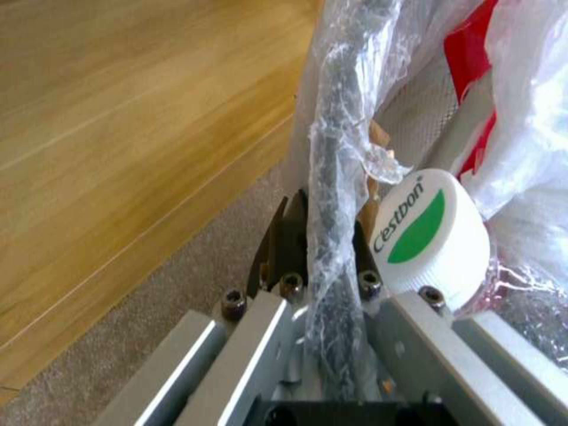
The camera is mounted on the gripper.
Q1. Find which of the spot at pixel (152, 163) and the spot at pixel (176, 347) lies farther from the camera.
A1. The spot at pixel (152, 163).

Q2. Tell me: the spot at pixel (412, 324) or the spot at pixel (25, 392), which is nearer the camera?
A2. The spot at pixel (412, 324).

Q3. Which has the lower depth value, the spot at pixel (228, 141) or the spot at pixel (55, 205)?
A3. The spot at pixel (55, 205).

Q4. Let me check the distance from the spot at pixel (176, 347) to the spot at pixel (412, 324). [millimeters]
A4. 66 millimetres.

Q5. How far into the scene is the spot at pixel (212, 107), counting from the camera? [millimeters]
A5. 359 millimetres.

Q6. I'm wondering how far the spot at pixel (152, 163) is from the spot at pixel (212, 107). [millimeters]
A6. 94 millimetres.

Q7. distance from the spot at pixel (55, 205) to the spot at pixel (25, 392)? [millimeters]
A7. 146 millimetres.

